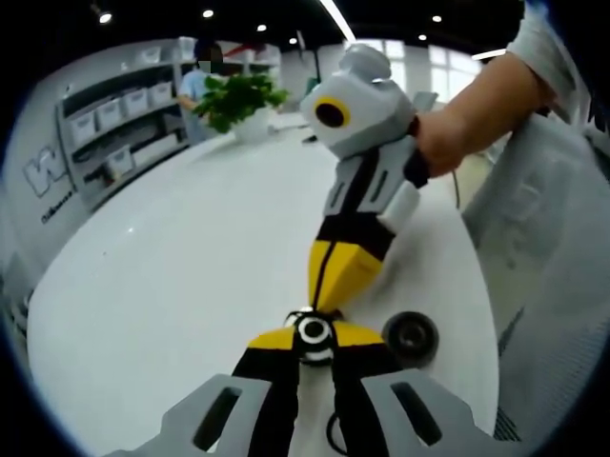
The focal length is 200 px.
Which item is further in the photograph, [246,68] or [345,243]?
[246,68]

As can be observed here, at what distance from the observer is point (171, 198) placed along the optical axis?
0.383 meters

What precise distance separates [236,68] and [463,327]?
3838 millimetres

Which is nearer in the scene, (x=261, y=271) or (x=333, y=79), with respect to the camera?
(x=333, y=79)

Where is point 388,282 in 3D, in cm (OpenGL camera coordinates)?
(6.8, -4.3, -16.4)

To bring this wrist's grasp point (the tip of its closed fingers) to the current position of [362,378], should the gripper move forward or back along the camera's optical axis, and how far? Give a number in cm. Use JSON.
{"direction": "back", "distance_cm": 6.1}

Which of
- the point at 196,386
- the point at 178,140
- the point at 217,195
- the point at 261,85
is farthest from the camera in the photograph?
the point at 178,140

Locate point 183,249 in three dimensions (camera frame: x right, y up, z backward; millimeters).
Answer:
(-167, -22, -230)

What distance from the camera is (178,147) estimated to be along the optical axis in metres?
1.887

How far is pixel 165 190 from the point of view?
0.442 m

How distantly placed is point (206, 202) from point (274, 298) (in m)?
0.255

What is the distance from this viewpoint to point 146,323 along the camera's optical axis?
0.142 meters

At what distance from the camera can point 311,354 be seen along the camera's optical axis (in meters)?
0.111

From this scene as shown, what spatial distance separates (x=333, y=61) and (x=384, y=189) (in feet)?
16.780

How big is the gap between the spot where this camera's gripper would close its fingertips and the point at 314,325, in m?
0.011

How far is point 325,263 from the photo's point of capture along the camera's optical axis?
0.433 ft

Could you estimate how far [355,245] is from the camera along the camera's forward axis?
4.57 inches

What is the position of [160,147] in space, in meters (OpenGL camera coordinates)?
(-1.758, 1.014, -1.748)

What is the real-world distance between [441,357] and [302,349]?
0.332ft

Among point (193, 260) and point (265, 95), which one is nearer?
point (193, 260)

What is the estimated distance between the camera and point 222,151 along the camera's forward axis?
0.669 m

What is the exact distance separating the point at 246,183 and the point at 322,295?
1.022 feet

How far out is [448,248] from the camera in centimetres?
18.4

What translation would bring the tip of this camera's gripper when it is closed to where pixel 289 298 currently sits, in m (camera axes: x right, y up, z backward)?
(-0.021, 0.004, -0.048)

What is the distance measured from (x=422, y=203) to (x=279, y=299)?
0.753 feet

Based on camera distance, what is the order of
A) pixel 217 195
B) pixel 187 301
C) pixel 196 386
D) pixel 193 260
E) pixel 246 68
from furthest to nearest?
pixel 246 68 > pixel 217 195 > pixel 193 260 > pixel 187 301 > pixel 196 386

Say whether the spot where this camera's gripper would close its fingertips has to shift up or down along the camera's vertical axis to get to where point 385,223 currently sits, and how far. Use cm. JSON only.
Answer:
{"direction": "up", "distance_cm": 6.4}
